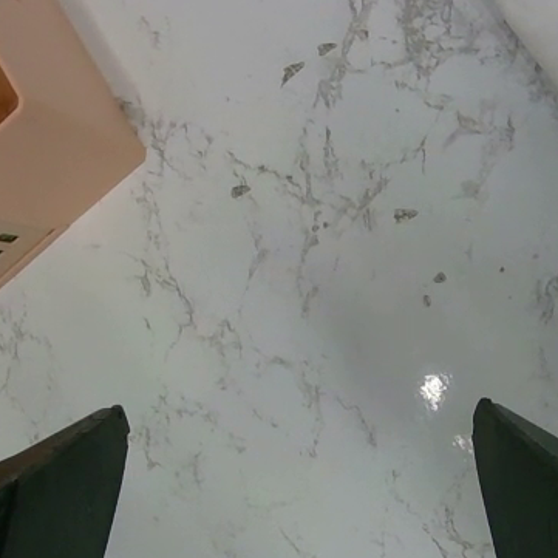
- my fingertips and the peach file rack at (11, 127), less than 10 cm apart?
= no
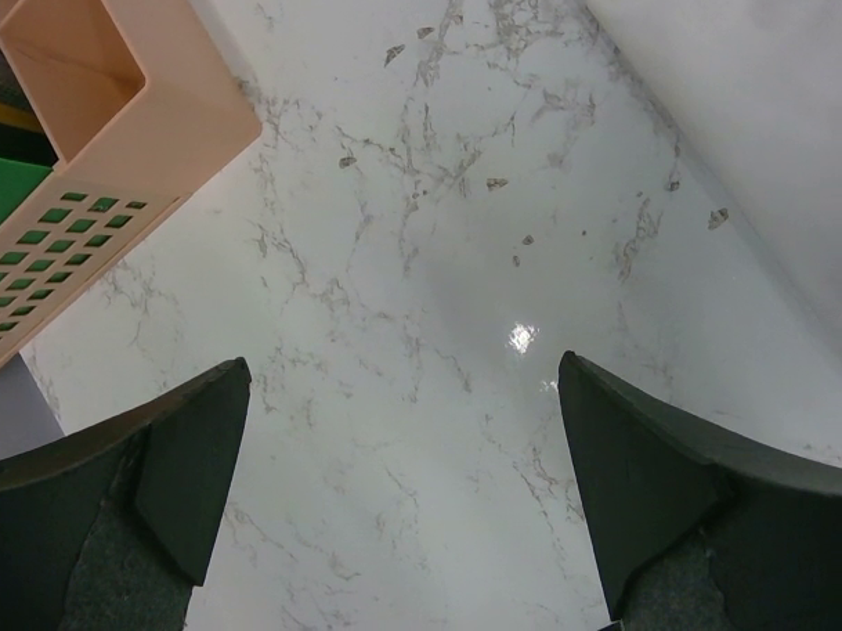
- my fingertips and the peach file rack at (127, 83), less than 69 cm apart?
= yes
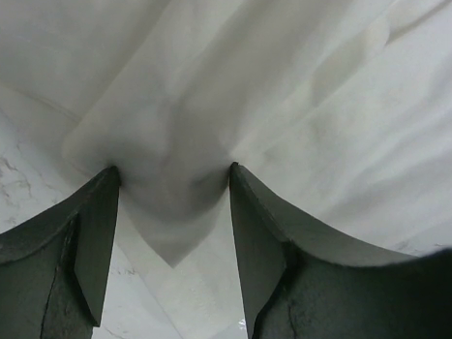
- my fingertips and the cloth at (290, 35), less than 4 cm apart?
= no
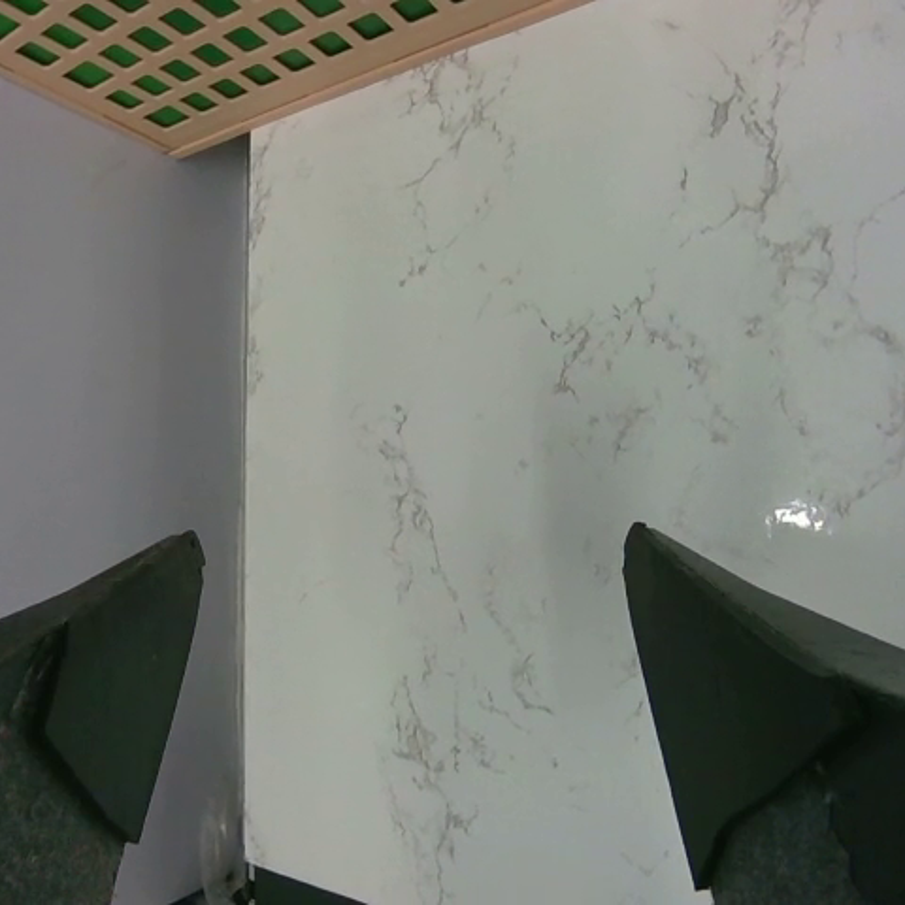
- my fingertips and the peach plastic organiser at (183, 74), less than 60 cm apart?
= yes
